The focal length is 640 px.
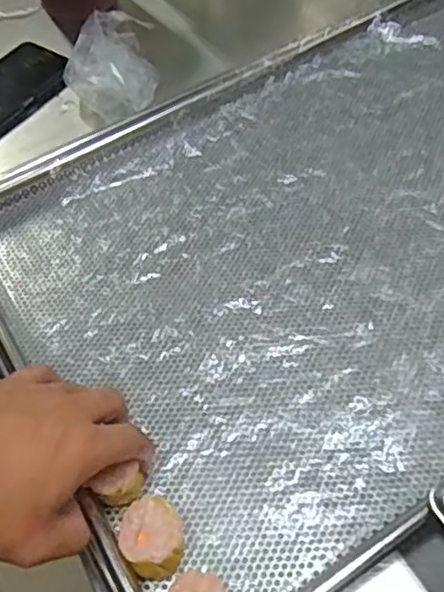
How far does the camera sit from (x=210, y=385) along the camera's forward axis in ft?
1.504

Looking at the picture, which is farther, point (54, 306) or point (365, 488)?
point (54, 306)

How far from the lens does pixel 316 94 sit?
0.630 m

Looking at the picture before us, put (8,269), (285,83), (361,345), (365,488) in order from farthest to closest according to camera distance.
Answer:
(285,83)
(8,269)
(361,345)
(365,488)

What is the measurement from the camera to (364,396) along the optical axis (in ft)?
1.471

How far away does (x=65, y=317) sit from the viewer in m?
0.495

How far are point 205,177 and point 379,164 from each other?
0.511 ft

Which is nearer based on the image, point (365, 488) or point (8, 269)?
point (365, 488)

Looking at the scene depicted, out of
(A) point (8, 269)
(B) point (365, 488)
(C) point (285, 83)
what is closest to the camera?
(B) point (365, 488)

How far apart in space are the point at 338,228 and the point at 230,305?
119 mm

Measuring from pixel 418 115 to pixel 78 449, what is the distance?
0.458 metres

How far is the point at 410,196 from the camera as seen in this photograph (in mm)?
555

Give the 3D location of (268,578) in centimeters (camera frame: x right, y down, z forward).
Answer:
(2.6, 16.3, 38.1)

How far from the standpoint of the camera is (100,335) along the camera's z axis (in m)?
0.484

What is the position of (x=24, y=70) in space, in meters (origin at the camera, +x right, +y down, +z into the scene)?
(-0.218, -0.250, 0.674)

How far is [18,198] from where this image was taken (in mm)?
561

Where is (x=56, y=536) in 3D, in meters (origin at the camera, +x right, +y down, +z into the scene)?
(-0.086, 0.124, 0.328)

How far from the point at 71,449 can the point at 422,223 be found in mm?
350

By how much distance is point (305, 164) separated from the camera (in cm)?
58.2

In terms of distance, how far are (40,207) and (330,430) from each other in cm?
31.5

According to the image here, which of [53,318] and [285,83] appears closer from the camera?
[53,318]

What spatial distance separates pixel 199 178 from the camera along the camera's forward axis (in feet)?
1.890

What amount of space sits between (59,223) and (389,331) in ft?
0.952
